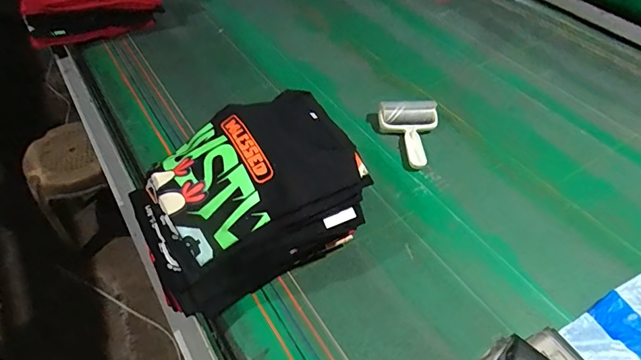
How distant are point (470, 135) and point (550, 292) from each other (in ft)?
1.14

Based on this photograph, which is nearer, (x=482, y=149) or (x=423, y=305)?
(x=423, y=305)

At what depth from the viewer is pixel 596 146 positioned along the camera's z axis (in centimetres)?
85.7

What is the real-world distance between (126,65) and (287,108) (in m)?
0.61

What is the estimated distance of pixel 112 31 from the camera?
3.566ft

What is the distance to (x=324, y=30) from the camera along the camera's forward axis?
44.56 inches

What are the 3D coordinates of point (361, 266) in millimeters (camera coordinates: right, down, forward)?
(66, 138, 681)

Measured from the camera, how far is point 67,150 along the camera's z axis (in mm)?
1418

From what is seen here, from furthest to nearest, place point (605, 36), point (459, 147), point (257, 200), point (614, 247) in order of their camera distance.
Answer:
point (605, 36)
point (459, 147)
point (614, 247)
point (257, 200)

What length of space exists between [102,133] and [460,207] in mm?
791

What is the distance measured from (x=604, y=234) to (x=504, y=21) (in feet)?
2.35

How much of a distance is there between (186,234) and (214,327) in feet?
0.50

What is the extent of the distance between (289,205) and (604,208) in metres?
0.56

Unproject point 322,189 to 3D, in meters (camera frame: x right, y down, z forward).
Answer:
(0.003, 0.013, 0.585)

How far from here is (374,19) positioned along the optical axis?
120.0 cm

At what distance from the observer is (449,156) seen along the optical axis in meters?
0.83

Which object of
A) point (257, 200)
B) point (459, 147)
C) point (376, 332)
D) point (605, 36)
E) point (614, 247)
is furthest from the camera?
point (605, 36)

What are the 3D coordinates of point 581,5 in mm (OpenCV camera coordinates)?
(739, -493, 1213)

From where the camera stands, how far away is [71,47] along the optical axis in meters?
1.07

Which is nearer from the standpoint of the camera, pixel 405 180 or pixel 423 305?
pixel 423 305

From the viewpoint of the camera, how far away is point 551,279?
67.4 centimetres

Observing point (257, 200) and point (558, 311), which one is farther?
point (558, 311)

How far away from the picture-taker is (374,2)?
126.9 cm
